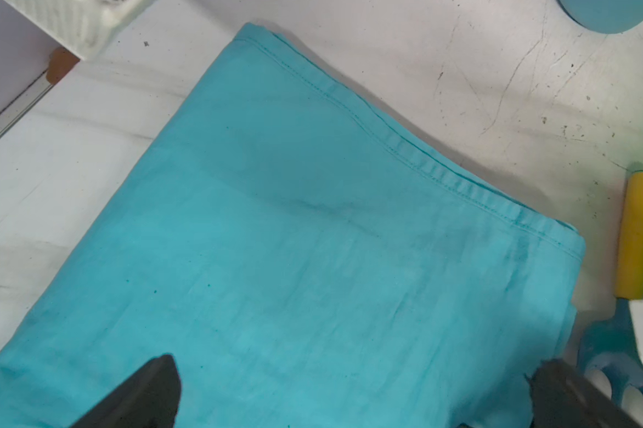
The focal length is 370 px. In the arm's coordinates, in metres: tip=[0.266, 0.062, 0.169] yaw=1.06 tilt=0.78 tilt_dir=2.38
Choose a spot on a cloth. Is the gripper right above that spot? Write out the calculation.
Cloth: at (349, 290)
Spot straight below the gripper: (313, 327)
Offset right in the picture ≈ 0.021 m
Offset up in the picture ≈ 0.019 m
Picture right, in the arm's axes = (cos(yaw), sin(yaw)) = (cos(1.06), sin(1.06)) = (0.489, 0.872)
Picture up, in the arm's axes = (-sin(yaw), cos(yaw)) = (-0.872, 0.489)
Move = offset right × picture right + offset up × picture up = 0.021 × (0.489, 0.872) + 0.019 × (-0.872, 0.489) = (-0.006, 0.028) m
Target = tip + move = (0.266, 0.062) + (-0.006, 0.028) = (0.260, 0.090) m
Distance to move = √((-0.006)² + 0.028²) = 0.029 m
Lined up (within 0.02 m)? 0.029 ≥ 0.02, so no
